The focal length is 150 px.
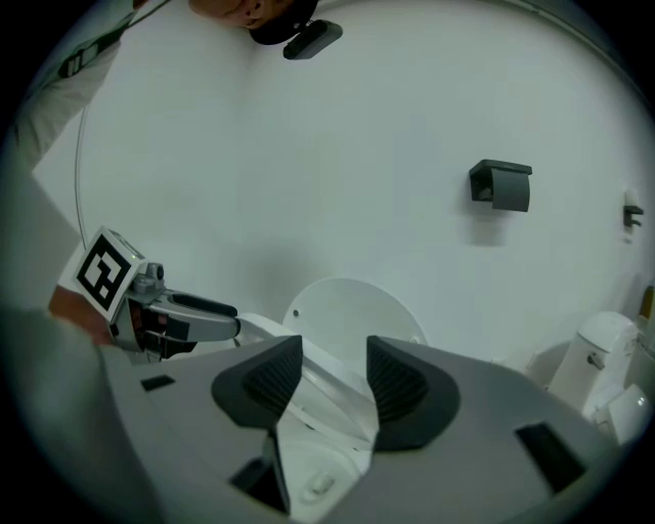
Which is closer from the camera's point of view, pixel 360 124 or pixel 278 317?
pixel 360 124

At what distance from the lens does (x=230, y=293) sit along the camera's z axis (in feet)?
2.328

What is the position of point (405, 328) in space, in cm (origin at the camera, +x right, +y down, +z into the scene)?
(11.7, 10.9, 22.1)

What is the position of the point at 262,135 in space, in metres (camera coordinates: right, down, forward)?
(-0.345, -0.613, 0.600)

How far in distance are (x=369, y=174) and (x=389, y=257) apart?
28.9 centimetres

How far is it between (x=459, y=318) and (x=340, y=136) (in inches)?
30.98

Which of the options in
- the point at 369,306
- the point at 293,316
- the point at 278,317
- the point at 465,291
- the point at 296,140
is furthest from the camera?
the point at 278,317

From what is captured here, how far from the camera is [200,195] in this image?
1.755ft

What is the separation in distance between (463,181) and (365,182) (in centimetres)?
31.8

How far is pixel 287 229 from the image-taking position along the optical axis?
644mm

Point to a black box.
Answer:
(500, 184)

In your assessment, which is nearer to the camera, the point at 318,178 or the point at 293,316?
the point at 293,316

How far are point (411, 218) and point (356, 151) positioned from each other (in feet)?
0.977

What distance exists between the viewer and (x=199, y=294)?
55.4 centimetres

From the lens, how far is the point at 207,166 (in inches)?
21.13

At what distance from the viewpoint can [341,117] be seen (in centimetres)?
45.6

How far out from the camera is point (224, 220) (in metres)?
0.665

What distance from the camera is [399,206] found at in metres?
0.461
